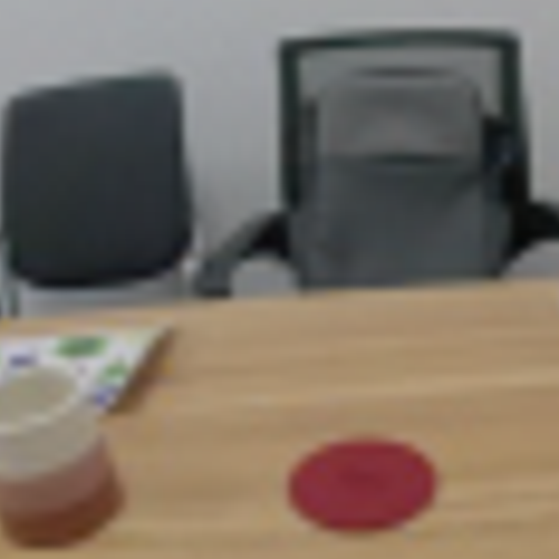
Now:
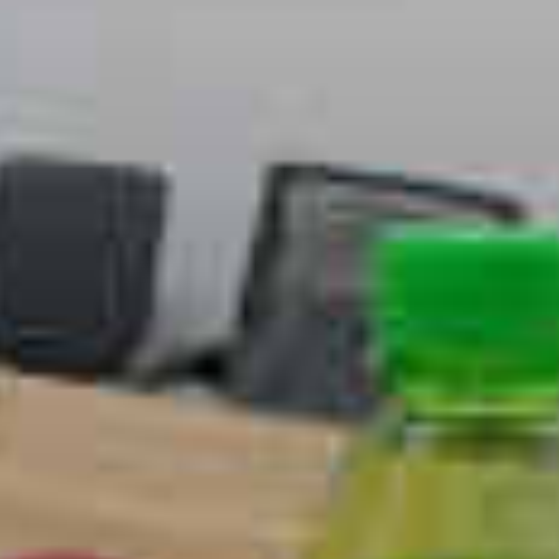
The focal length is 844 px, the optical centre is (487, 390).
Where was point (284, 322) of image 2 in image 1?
[333, 187]
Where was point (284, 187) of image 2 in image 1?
[295, 62]
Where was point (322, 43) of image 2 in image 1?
out of view
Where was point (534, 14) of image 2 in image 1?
out of view
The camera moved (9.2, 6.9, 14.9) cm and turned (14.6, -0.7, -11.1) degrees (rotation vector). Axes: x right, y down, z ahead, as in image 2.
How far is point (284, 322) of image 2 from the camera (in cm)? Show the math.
Same point in image 1: (333, 187)
Lens distortion: too large to triangulate
Depth by eye ≈ 112.7 cm
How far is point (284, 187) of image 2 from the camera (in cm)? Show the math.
Same point in image 1: (295, 62)
Lens distortion: too large to triangulate
Depth by eye ≈ 126.9 cm
